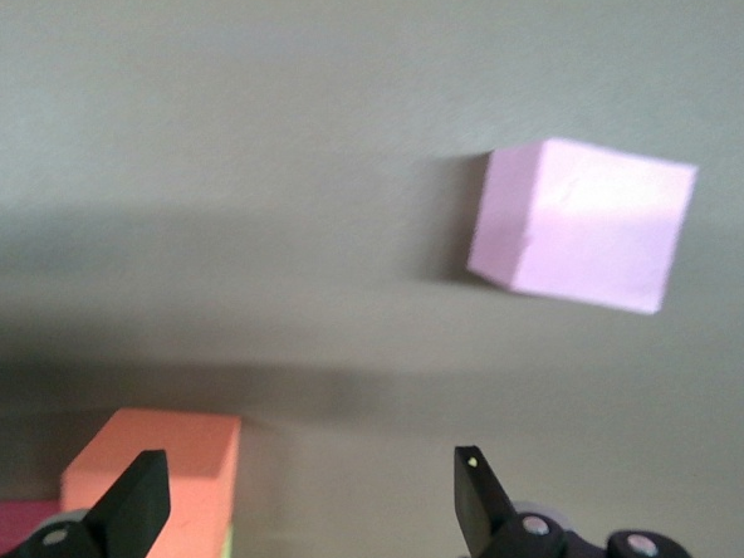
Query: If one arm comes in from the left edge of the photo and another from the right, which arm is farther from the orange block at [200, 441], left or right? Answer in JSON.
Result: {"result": "right"}
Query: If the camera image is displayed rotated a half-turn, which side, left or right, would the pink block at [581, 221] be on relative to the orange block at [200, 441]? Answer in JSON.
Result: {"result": "left"}
